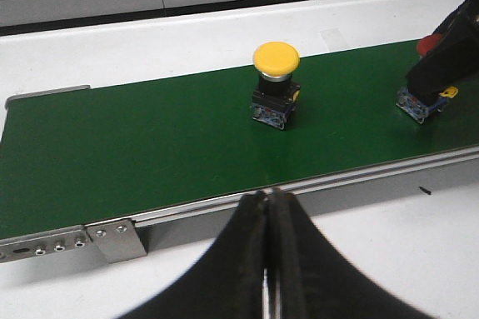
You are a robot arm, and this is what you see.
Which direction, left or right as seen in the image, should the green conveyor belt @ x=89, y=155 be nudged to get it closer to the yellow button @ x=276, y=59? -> right
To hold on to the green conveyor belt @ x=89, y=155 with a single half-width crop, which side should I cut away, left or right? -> right
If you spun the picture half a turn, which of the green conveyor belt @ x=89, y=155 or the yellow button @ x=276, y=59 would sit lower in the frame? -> the yellow button
